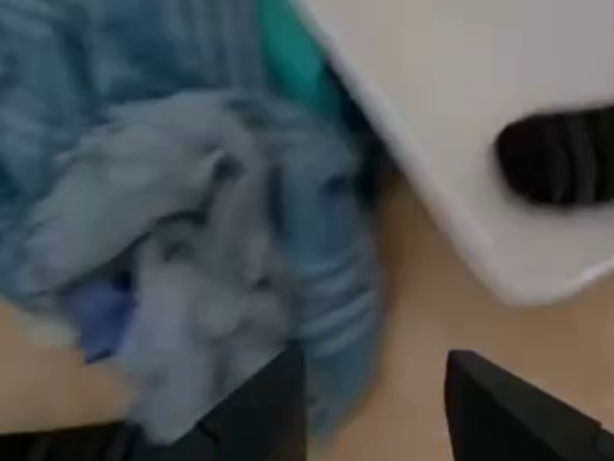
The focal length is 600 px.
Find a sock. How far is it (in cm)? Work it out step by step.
Position in the image: (592, 147)
Edges: (584, 108), (607, 202)
Size in pixels = sqrt((607 - 584)^2 + (202 - 108)^2) = 97 px
True size: about 6.8 cm
Depth = focal length * true size / size in pixels = 600 * 6.8 / 97 = 42.1 cm
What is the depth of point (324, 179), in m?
0.346
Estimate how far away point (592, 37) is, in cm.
44.6
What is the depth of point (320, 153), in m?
0.350
